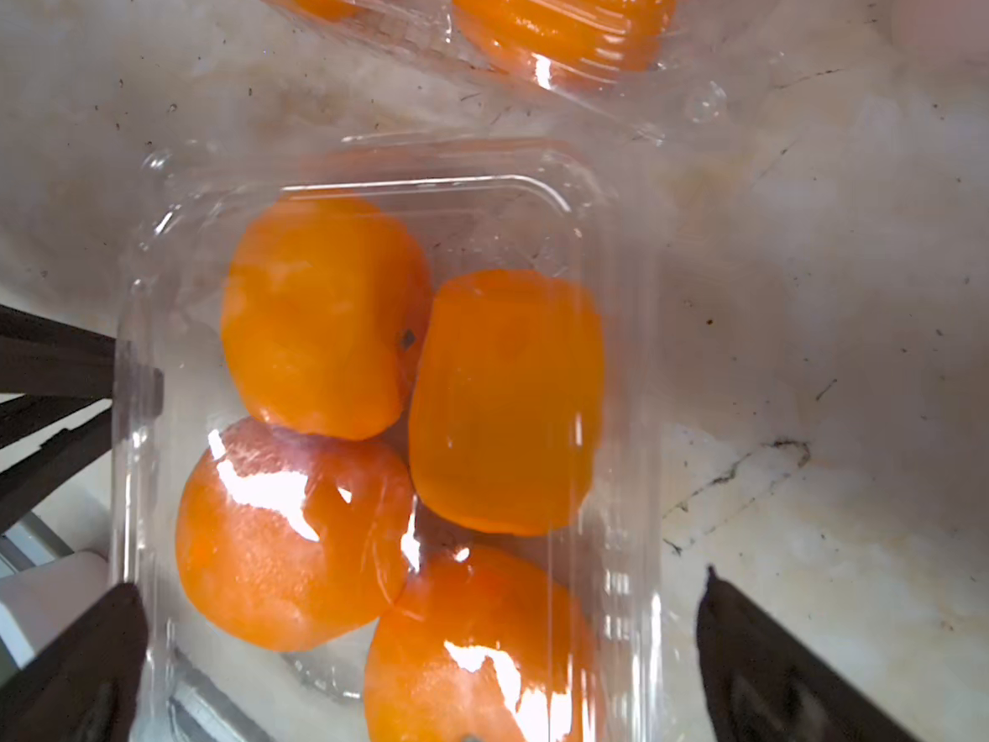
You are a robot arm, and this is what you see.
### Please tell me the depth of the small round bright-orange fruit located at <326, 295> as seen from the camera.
16.1 cm

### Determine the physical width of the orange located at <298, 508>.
7.3 cm

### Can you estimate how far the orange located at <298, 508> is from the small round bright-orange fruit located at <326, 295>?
5.9 cm

